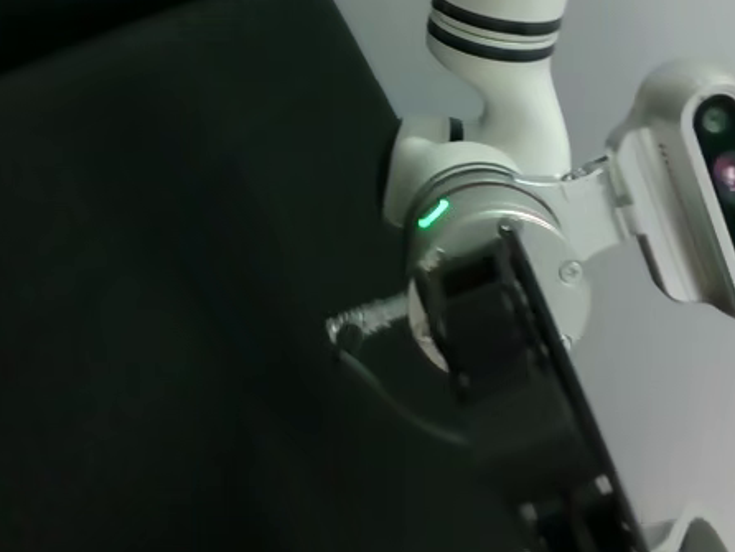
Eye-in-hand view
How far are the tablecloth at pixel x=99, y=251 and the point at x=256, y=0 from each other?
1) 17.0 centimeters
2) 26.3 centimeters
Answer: 2
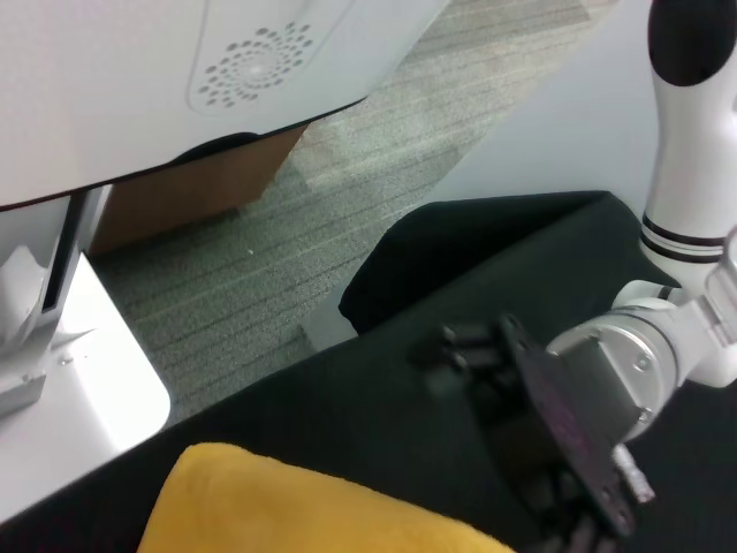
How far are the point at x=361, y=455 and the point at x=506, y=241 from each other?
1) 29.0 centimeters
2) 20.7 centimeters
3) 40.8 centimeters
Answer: 3
